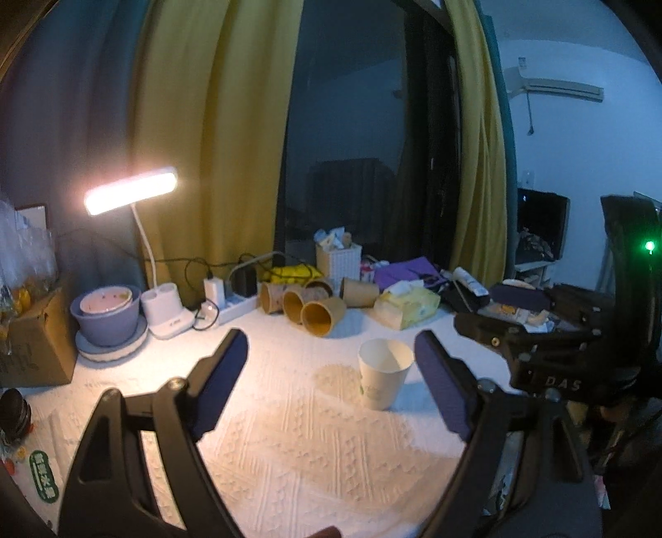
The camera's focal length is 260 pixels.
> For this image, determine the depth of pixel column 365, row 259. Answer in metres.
0.775 m
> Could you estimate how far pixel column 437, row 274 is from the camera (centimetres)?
68.8 cm
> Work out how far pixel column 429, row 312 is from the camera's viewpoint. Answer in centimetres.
51.4 cm
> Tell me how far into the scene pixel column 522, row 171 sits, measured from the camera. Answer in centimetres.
140.7 cm
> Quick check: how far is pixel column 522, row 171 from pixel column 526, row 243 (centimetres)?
62.1 cm
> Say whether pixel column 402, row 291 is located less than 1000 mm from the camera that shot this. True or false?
True
